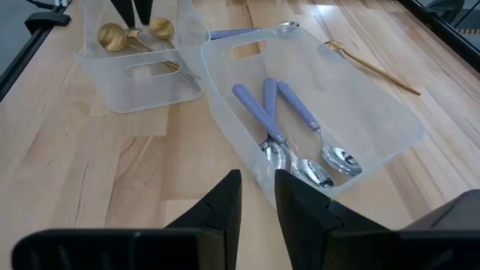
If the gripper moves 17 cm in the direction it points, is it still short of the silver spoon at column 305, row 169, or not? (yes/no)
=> no
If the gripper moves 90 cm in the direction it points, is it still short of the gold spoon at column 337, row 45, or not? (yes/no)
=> no
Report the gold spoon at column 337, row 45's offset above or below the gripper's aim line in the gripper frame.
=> up 5.7 cm
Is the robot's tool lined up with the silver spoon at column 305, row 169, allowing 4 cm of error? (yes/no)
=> no
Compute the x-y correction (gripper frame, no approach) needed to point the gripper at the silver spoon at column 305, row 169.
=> right 5.9 cm, then down 6.6 cm
